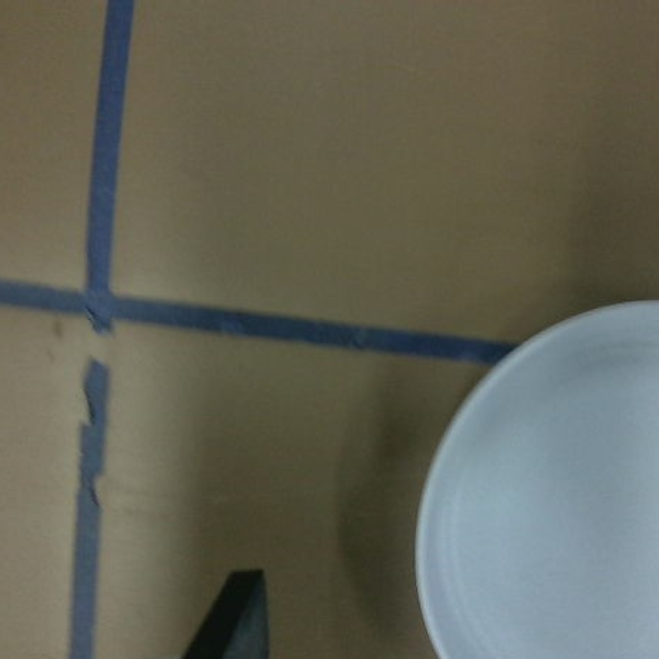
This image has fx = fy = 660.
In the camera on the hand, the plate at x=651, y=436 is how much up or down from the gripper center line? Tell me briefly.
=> 0.3cm up relative to the gripper axis.
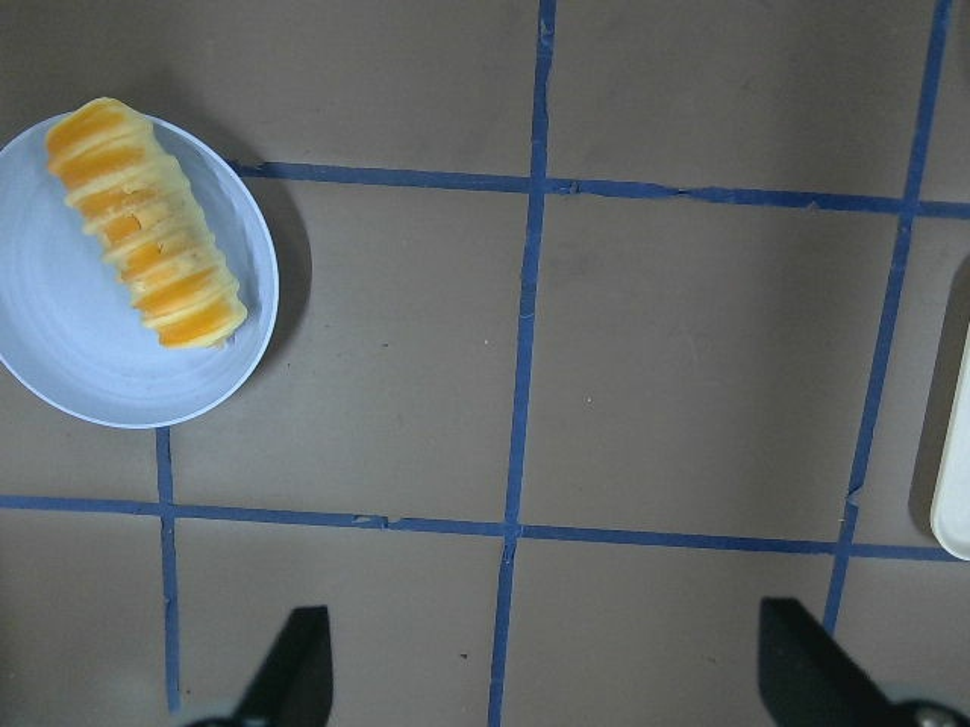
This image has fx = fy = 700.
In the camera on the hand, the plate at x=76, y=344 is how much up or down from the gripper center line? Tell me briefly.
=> 4.2cm up relative to the gripper axis.
